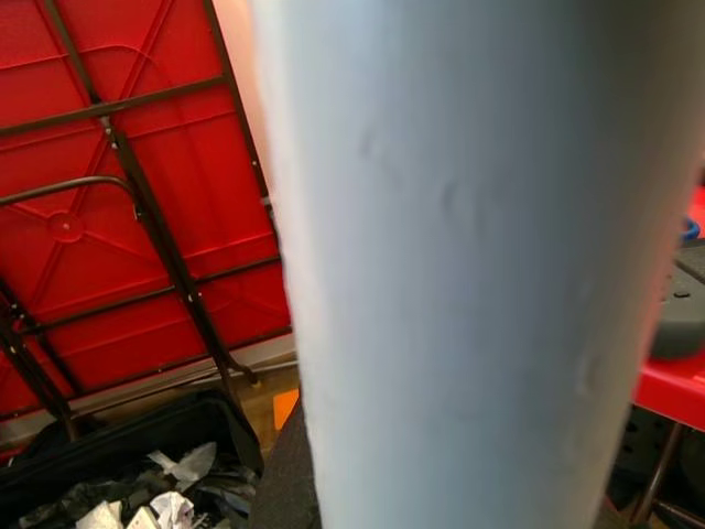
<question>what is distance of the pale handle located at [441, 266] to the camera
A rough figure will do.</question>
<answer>45 millimeters.</answer>
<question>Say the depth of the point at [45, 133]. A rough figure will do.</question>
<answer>777 millimeters.</answer>
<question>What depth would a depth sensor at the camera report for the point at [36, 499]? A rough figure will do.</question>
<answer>770 millimeters.</answer>
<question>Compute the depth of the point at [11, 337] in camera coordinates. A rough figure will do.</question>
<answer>866 millimeters.</answer>
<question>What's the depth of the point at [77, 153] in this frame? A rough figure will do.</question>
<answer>801 millimeters.</answer>
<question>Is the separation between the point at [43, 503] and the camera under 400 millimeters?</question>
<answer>No.</answer>
